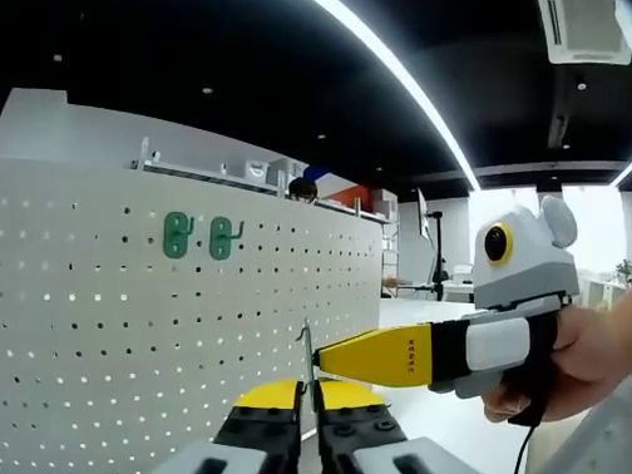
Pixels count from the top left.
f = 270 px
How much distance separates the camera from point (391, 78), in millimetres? Roughly 2346 mm from the viewpoint.
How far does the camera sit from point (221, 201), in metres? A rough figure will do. Roughly 0.27 m.
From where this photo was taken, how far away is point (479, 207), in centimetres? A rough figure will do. Somewhere near 484 cm.
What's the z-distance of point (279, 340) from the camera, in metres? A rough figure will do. I'd estimate 0.32 m.
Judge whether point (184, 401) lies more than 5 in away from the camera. yes
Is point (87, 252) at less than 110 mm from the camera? no
